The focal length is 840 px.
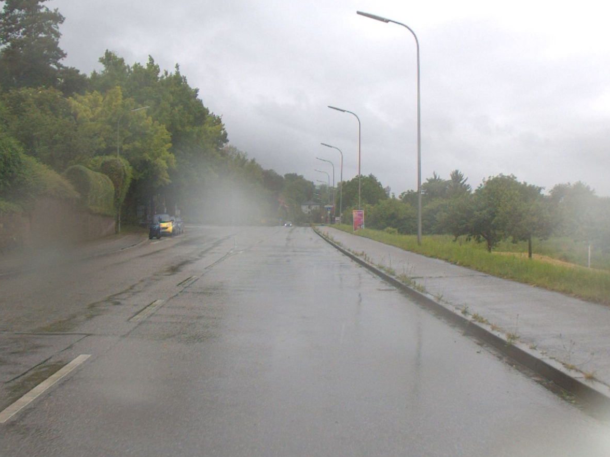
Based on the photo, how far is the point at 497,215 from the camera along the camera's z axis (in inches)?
2770

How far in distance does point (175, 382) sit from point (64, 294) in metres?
8.50

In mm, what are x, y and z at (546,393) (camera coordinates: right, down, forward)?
(2111, 1375, 7351)

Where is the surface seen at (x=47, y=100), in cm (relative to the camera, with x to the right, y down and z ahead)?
(-1894, -897, 6129)

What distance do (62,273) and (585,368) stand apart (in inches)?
621

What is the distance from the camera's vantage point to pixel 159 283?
18229mm

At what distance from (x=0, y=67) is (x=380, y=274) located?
52.7m

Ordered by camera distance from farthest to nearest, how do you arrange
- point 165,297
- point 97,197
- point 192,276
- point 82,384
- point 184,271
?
point 97,197 > point 184,271 > point 192,276 > point 165,297 > point 82,384

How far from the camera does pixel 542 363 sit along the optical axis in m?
8.70

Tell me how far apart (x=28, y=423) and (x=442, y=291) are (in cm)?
996

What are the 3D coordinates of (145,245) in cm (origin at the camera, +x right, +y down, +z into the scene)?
(-747, 76, 3909)

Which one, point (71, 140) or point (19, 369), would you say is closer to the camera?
point (19, 369)

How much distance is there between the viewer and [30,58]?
7060cm

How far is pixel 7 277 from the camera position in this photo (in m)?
19.3

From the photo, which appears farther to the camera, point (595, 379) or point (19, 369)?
point (19, 369)

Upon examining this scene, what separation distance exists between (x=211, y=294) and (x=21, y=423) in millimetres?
9866

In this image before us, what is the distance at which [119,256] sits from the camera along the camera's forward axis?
96.8ft

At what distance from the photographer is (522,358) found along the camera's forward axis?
367 inches

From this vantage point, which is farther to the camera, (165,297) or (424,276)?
(424,276)

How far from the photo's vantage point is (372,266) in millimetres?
24537

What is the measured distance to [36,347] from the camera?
947 centimetres

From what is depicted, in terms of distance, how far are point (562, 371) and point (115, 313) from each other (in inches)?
278

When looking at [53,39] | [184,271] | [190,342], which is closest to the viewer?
[190,342]
